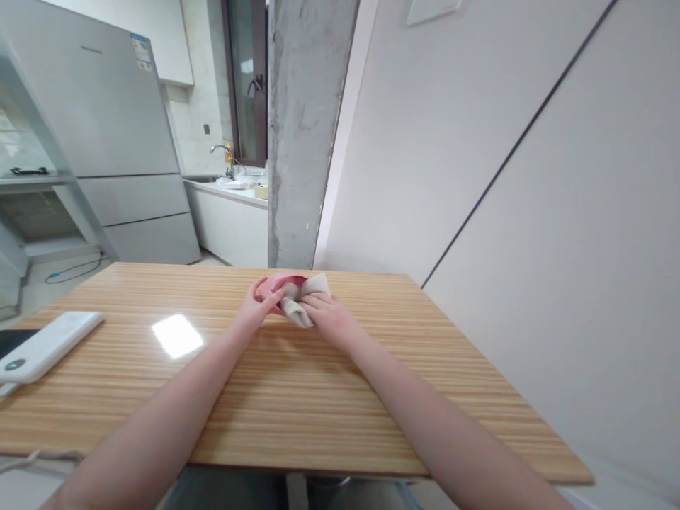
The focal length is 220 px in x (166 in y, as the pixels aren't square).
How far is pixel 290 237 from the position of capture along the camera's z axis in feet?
2.81

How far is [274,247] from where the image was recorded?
3.090ft

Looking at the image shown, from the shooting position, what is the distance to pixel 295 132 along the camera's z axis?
2.031 ft

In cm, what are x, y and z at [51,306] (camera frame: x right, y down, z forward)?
(-59.1, 14.5, 32.1)

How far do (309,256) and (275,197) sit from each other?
12.87 inches

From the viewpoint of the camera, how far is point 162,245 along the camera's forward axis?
1.30 m

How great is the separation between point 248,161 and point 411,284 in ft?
6.29

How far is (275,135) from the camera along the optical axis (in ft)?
2.16

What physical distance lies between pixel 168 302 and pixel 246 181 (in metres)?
1.13

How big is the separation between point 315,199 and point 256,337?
54.2 centimetres

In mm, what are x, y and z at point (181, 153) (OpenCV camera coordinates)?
(-1586, -1372, 1871)

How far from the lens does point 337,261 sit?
2.873ft

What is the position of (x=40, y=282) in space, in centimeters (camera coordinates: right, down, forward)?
(-231.6, 29.5, 118.4)

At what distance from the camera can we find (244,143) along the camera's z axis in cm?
175.8

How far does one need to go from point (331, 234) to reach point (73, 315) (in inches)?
28.83

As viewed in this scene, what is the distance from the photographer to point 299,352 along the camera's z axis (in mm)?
379

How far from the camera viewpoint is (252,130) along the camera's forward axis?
5.521 feet
